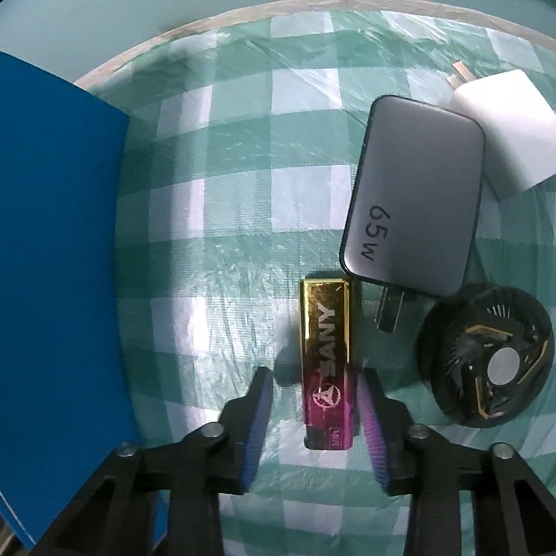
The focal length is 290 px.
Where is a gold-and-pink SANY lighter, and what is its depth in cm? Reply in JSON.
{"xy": [328, 357], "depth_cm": 11.6}
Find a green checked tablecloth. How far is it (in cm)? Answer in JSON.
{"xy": [232, 235], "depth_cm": 12.6}
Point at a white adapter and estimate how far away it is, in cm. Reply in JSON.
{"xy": [514, 134], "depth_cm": 7.8}
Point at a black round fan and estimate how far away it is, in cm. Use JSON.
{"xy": [485, 354], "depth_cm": 9.1}
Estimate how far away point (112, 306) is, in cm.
14.0
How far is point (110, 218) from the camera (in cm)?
13.3
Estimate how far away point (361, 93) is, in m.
0.109
